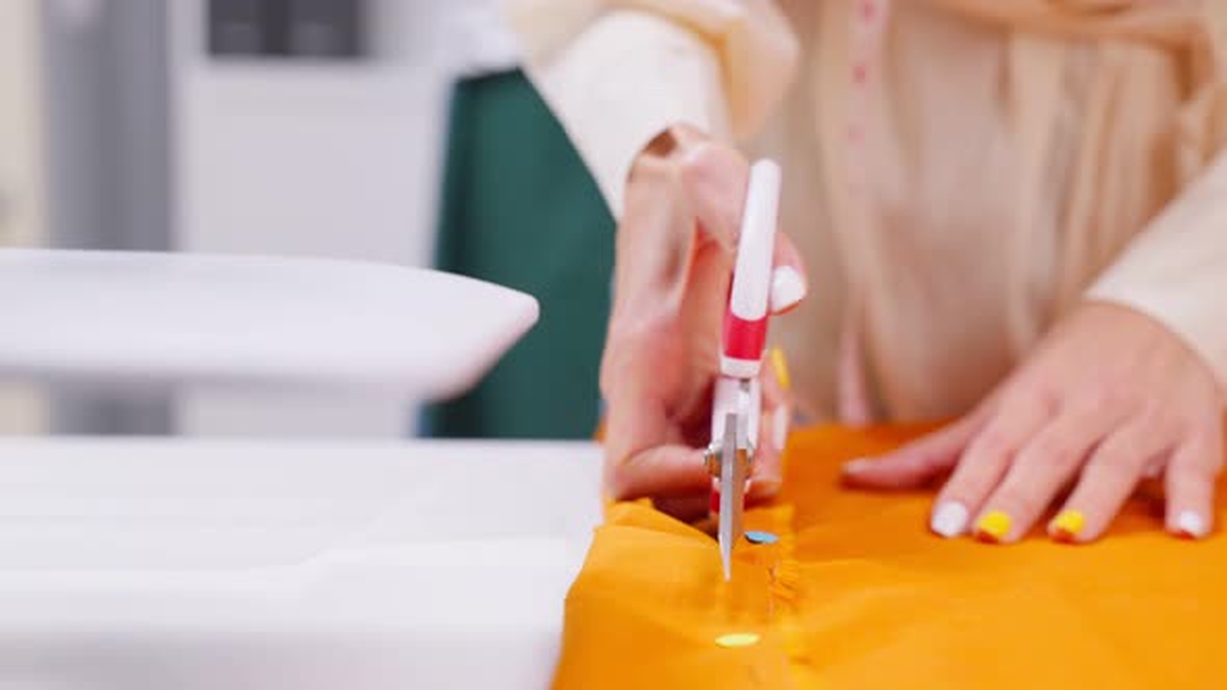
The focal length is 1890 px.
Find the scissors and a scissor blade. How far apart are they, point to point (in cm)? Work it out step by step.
Scissors: at (743, 360), depth ≈ 63.5 cm
Scissor blade: at (731, 489), depth ≈ 63.2 cm
Offset across the image ≈ 4.3 cm
Depth offset = 63.5 − 63.2 = 0.3 cm
Total distance = √(offset across the image² + depth offset²) = √(4.3² + 0.3²) = 4.3 cm
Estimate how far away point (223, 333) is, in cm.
56.9
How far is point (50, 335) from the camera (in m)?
0.562
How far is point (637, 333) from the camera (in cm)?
74.9
